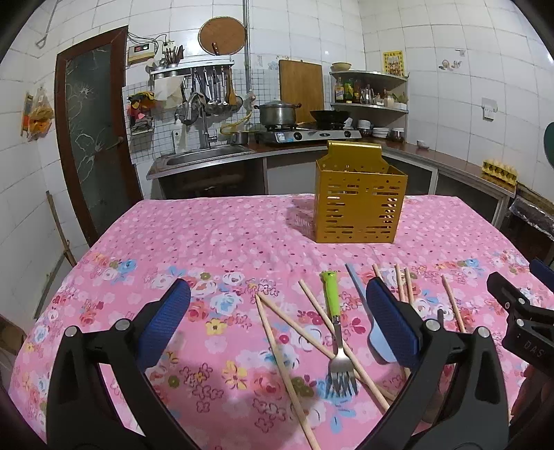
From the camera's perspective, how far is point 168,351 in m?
0.186

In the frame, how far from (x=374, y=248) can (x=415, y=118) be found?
188.1 centimetres

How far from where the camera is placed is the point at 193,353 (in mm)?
188

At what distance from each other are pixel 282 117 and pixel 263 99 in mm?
402

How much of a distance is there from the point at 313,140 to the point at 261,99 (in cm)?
61.4

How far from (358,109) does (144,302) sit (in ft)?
7.313

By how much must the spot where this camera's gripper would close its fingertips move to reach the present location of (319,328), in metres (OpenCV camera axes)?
(0.049, 0.090, 0.090)

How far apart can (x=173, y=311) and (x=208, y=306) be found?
0.600 ft

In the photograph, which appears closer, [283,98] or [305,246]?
[305,246]

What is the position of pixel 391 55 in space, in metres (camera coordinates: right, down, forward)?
(1.135, -1.633, 1.411)

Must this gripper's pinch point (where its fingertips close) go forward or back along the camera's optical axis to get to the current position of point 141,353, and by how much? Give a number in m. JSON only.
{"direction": "back", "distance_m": 0.075}

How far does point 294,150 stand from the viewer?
116.2 centimetres

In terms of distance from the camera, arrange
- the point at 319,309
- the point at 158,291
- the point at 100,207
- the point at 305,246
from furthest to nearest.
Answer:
the point at 100,207, the point at 305,246, the point at 158,291, the point at 319,309

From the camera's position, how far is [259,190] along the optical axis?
1.265m

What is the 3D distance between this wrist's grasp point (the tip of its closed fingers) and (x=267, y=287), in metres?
0.163

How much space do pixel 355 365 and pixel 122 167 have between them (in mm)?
1715

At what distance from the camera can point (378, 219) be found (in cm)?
34.1

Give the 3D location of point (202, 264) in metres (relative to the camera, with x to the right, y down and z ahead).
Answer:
(-0.118, 0.069, 0.321)

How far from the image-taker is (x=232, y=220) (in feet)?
1.466

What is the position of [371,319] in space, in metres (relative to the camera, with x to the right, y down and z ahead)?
(0.115, 0.121, 0.224)

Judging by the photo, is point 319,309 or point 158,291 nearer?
point 319,309

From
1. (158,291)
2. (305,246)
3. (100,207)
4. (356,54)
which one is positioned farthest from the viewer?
(356,54)

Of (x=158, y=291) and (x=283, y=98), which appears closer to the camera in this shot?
(x=158, y=291)

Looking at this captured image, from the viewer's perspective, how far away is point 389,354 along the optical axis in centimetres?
17.5

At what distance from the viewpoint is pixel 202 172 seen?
3.522 feet

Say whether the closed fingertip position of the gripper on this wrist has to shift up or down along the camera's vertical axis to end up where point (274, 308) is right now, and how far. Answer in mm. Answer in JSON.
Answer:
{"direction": "down", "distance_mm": 72}

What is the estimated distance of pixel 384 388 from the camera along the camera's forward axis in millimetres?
143
